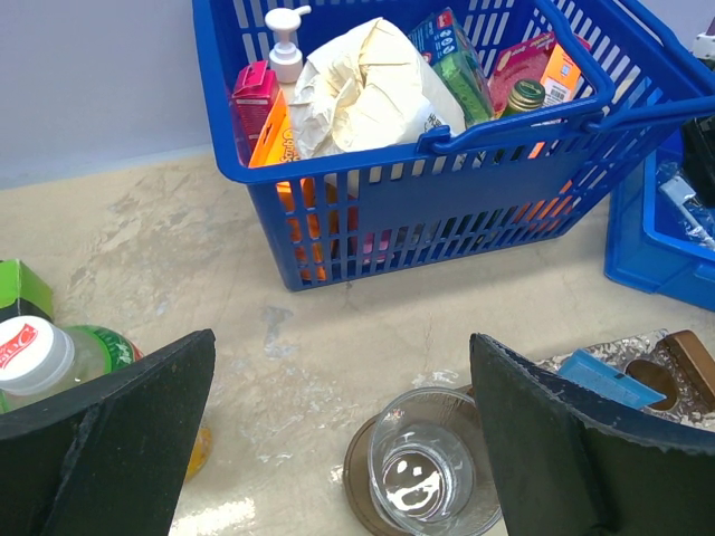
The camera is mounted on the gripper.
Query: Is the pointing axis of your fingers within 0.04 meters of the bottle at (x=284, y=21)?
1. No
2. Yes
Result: 1.
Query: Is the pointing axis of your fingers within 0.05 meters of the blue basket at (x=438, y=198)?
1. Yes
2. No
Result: 2.
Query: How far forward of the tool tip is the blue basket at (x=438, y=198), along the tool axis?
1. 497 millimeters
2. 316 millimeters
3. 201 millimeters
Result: 3.
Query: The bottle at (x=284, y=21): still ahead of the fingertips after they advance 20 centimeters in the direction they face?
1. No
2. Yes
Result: 2.
